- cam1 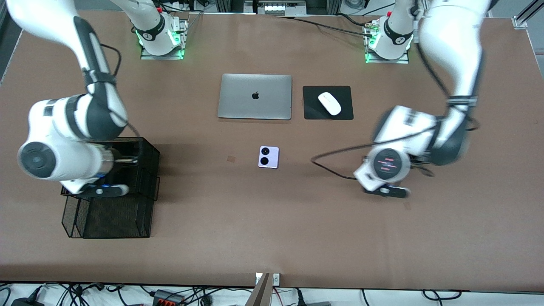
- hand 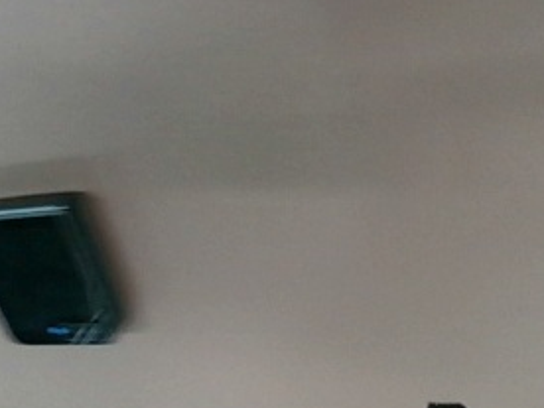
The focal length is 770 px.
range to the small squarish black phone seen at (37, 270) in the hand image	15.4 inches
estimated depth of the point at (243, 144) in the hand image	12.9 inches
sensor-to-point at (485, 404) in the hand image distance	14.3 inches
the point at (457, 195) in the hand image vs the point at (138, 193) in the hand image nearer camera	the point at (457, 195) in the hand image
